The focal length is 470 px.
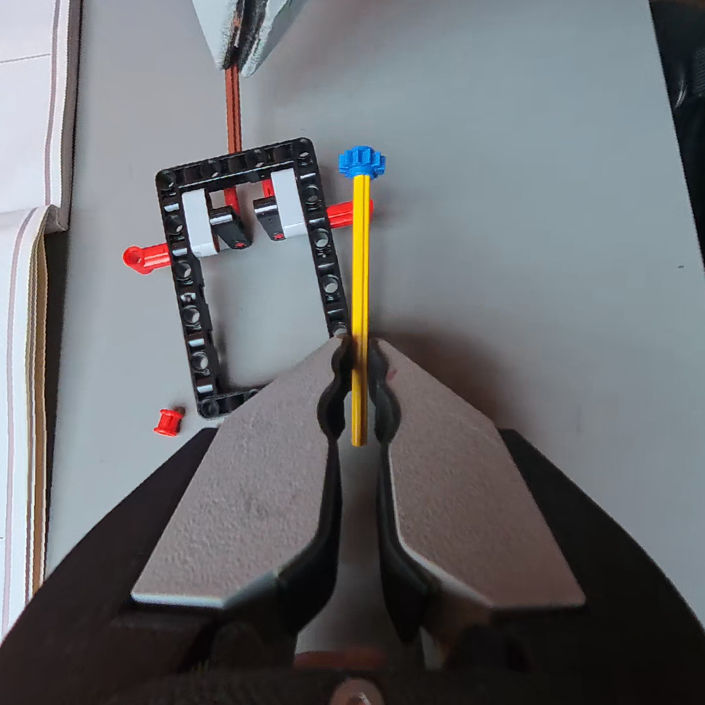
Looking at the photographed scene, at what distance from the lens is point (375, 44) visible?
21.5 cm

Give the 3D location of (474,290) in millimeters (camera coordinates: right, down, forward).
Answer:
(45, -21, 169)

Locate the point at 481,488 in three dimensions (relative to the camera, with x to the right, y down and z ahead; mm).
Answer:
(23, 24, 80)

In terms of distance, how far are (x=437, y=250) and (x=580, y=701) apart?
0.490 ft

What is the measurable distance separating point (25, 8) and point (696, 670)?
13.50 inches

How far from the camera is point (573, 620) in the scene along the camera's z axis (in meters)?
0.059

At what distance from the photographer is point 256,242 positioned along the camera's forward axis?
186 millimetres

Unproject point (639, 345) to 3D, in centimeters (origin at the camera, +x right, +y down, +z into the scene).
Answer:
(9.7, -0.2, 15.4)

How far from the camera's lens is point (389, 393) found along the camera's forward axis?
4.14 inches

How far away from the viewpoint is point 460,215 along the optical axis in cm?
18.0

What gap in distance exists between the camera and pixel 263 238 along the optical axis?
18.6 centimetres

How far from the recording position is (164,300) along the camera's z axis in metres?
0.182

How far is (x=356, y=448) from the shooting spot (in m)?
0.153

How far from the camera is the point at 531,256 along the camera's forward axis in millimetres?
171

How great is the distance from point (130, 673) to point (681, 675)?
6.7 cm
